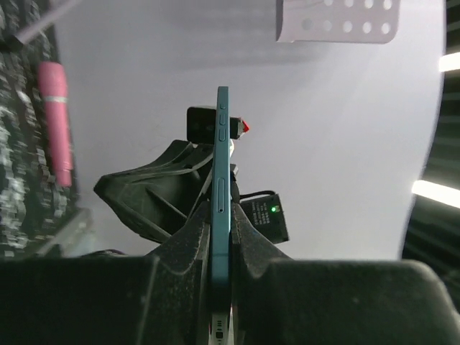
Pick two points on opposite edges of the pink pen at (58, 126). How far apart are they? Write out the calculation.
Actual size ≈ 23.8 cm
Opposite edges: (48, 61), (69, 186)
Size in pixels = √((69 - 48)² + (186 - 61)²) = 127 px
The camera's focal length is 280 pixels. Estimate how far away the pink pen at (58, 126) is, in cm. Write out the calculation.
Distance = focal length · actual size / size in pixels = 280 · 23.8 / 127 = 52.5 cm
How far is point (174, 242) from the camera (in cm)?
9.0
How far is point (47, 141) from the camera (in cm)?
53.5
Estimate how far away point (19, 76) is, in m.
0.45
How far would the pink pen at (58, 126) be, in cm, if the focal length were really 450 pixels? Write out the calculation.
Distance = focal length · actual size / size in pixels = 450 · 23.8 / 127 = 84.3 cm
